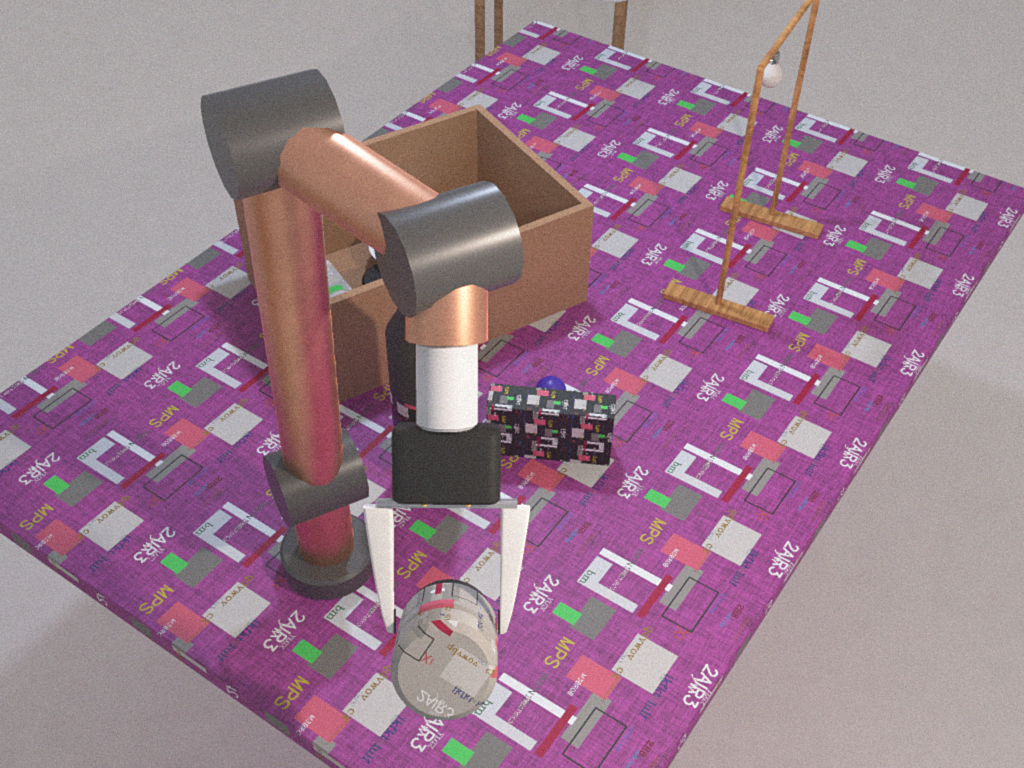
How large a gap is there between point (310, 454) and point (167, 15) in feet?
10.449

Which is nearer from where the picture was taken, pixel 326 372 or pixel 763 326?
pixel 326 372

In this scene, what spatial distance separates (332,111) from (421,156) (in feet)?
2.853

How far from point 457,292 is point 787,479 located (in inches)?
28.98

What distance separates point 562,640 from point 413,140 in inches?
31.40

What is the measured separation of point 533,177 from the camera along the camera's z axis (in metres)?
1.676

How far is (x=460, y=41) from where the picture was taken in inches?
150.25

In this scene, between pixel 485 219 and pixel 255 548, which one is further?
pixel 255 548

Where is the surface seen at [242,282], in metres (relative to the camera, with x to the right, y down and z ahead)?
(-0.397, -0.150, 1.720)

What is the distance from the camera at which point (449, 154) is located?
69.85 inches

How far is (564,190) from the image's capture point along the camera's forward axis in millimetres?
1613

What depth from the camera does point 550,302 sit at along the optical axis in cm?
165.9

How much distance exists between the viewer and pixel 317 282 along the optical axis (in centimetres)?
100.8

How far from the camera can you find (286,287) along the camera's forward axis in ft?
3.261

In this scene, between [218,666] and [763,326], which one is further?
[763,326]

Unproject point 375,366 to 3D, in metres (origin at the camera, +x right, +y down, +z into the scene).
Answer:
(-0.180, -0.023, 1.542)

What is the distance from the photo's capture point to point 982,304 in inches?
114.62
